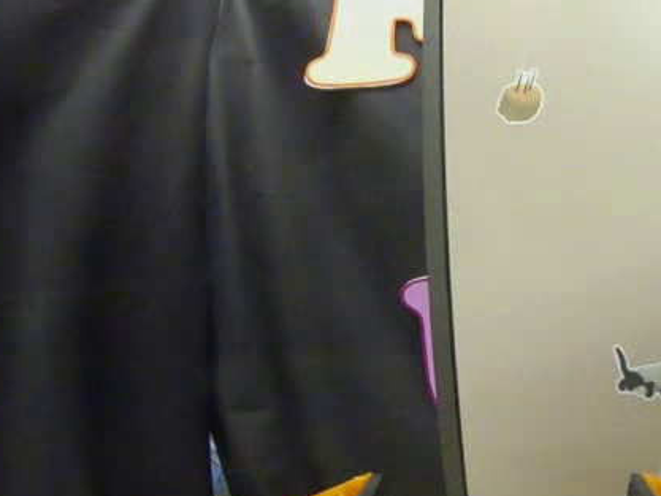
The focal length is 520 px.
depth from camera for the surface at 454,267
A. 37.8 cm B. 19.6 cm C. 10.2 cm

A

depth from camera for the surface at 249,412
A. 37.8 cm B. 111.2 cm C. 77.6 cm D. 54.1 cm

C

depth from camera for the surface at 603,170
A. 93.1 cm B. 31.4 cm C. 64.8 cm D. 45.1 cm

B

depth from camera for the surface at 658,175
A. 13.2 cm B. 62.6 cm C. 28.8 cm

C

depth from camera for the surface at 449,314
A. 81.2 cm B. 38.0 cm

B

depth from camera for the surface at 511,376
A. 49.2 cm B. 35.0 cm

B

